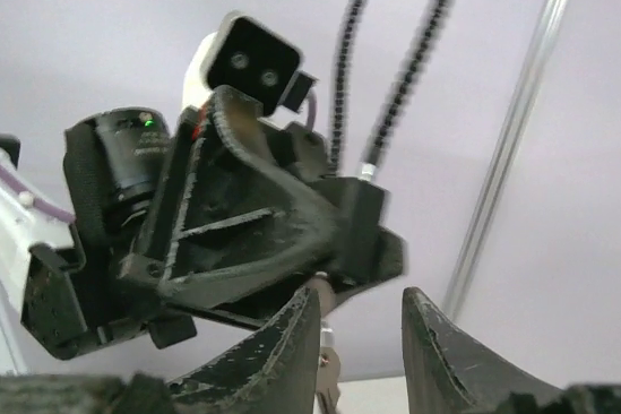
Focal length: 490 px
The left-right offset of the round black motor with respect to the end effector is 130 millimeters left.
The gripper's remaining advance to be level with the round black motor is 141 millimeters.
